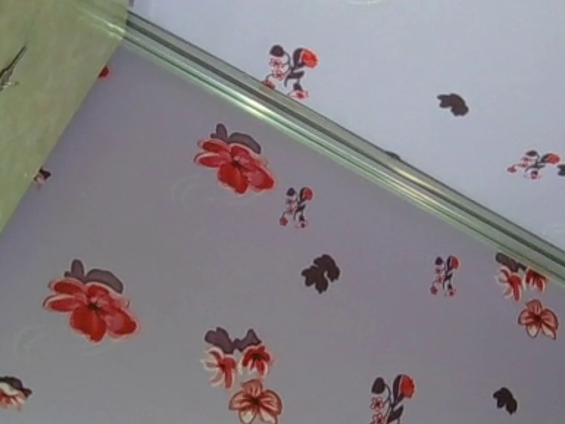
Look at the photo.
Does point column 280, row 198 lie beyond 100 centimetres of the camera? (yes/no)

No.

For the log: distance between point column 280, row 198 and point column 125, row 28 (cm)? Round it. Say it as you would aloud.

Thirty-one centimetres.

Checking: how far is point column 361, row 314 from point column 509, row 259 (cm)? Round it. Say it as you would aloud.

Twenty-seven centimetres.

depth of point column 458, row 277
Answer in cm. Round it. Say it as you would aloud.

Eighty-eight centimetres.

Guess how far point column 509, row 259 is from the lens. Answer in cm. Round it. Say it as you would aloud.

Ninety-two centimetres.

